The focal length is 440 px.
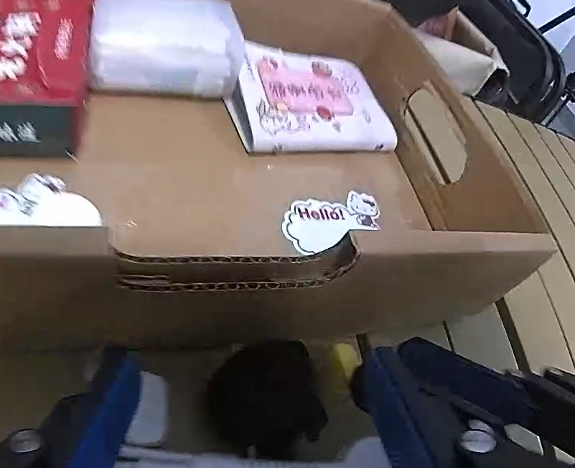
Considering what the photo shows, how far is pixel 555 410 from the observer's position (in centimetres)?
13.4

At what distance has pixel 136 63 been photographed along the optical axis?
20.6 centimetres

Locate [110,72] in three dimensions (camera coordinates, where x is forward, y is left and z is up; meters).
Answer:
(0.203, 0.089, 0.083)

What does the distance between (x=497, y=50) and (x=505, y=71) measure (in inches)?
1.63

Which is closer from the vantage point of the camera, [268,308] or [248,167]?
[268,308]

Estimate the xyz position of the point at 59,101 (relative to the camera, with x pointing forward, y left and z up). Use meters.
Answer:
(0.160, 0.093, 0.056)

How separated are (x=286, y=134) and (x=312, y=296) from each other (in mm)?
117

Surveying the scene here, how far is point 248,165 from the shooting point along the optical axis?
227mm

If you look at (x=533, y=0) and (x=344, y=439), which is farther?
(x=533, y=0)

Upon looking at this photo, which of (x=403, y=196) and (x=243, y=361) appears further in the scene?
(x=403, y=196)

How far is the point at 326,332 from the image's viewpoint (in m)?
0.18

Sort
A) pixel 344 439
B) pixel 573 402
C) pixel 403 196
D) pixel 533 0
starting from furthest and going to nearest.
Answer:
pixel 533 0 > pixel 403 196 > pixel 344 439 > pixel 573 402

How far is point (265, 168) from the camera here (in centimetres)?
23.1

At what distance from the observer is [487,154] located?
0.714 ft

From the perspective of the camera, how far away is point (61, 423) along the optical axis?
3.02 inches

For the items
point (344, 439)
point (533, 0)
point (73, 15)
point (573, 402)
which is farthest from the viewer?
point (533, 0)

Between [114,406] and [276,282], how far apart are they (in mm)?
60

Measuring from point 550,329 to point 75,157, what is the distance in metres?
0.30

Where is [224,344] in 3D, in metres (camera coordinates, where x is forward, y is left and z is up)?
(0.165, 0.024, -0.043)

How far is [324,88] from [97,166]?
5.80 inches

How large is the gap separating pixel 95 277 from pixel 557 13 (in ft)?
4.40

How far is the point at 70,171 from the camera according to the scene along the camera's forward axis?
0.600ft

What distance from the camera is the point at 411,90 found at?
0.27 metres
